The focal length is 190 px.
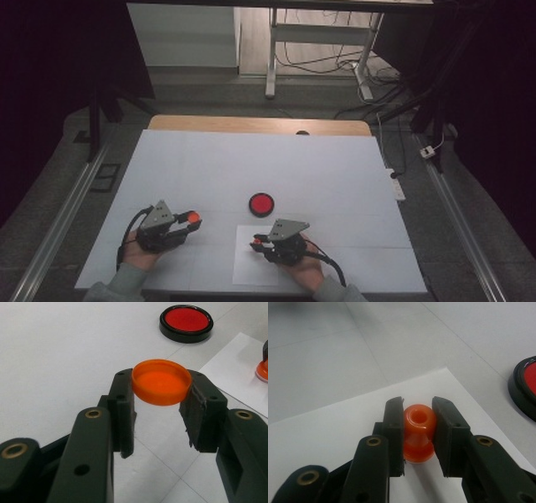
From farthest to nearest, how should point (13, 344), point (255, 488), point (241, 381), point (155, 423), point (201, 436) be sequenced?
point (13, 344) > point (241, 381) > point (155, 423) > point (201, 436) > point (255, 488)

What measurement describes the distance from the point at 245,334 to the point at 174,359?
0.366 ft

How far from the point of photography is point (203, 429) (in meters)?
0.086

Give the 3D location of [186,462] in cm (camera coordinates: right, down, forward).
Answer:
(4.1, 4.8, 14.9)

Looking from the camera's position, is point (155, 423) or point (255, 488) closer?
point (255, 488)

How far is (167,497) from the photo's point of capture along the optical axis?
135 mm

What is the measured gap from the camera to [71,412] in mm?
180

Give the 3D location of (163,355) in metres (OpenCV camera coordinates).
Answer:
(0.034, -0.055, 0.223)

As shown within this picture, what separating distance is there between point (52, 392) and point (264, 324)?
0.288 metres

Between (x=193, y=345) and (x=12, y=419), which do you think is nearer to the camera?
(x=12, y=419)

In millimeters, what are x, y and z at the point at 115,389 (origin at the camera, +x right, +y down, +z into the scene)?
(-9, -6, 91)

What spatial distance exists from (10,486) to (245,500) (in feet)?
0.224

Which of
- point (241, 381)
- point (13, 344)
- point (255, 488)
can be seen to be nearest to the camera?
point (255, 488)

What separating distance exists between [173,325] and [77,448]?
218mm

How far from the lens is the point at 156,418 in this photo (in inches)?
6.85

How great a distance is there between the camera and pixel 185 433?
0.539ft

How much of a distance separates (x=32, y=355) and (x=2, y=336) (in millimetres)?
60

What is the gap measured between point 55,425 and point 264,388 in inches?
8.17

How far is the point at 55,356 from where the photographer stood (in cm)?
22.6

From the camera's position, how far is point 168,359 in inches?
8.65

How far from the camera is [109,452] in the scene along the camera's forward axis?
0.062 metres

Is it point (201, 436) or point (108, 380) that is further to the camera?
point (108, 380)

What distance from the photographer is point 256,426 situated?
0.069m
